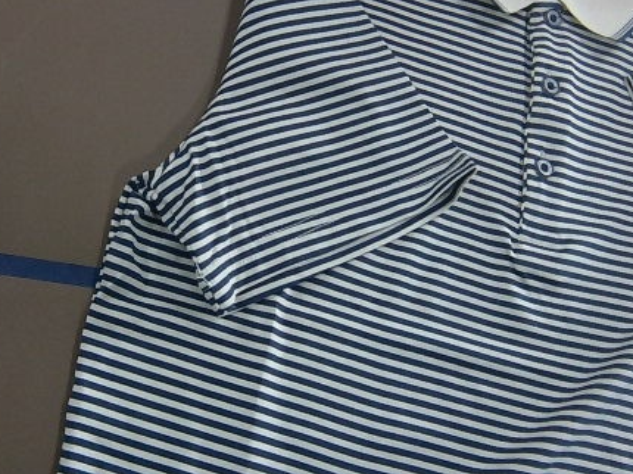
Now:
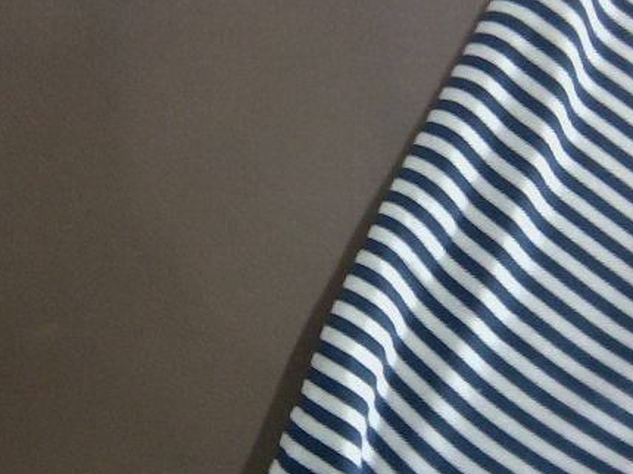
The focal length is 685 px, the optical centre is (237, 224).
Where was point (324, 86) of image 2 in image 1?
out of view
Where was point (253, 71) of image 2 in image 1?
out of view
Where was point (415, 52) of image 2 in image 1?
out of view
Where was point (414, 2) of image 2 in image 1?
out of view
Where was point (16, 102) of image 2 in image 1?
out of view
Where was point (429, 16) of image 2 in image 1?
out of view
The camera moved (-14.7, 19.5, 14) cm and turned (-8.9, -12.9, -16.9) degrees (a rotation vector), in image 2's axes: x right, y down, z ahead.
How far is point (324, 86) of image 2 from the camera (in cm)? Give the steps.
In image 1: out of view, so can't triangulate
Depth ≈ 17.7 cm
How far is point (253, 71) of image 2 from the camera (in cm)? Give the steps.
In image 1: out of view, so can't triangulate
Depth ≈ 17.6 cm
